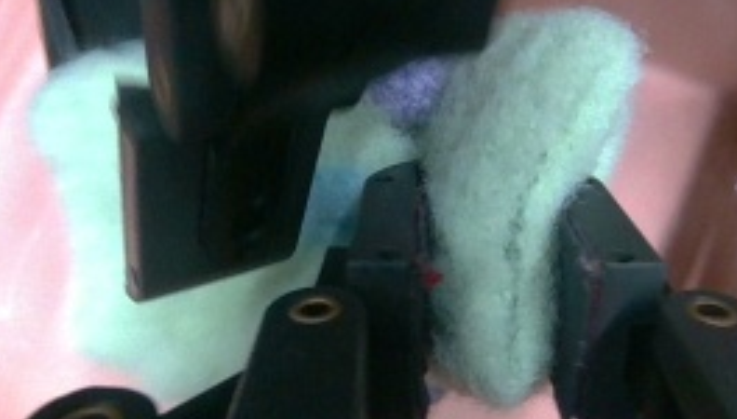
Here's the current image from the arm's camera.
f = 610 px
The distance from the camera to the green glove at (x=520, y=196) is 87 millimetres.
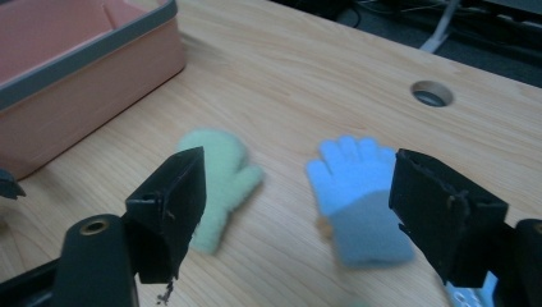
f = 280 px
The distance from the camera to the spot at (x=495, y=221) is 65 millimetres.
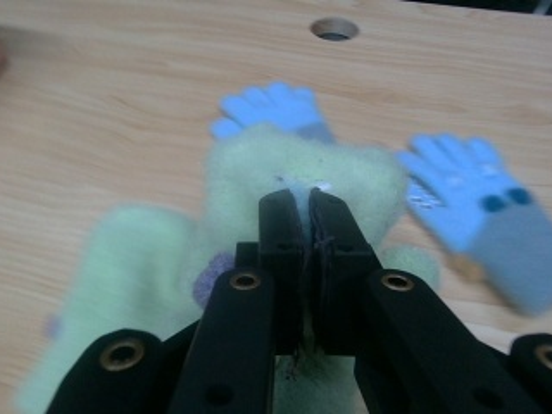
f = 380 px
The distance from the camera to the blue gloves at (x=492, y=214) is 225 millimetres.
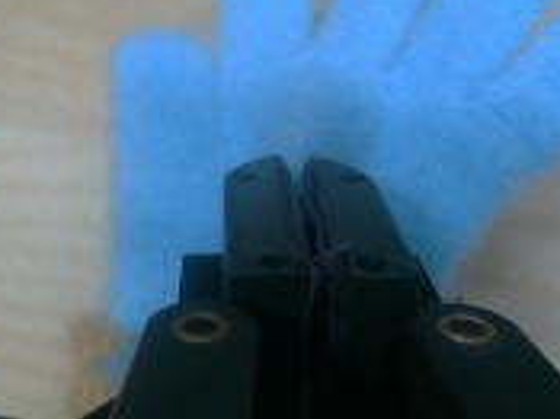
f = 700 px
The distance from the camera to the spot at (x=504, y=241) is 142 millimetres.
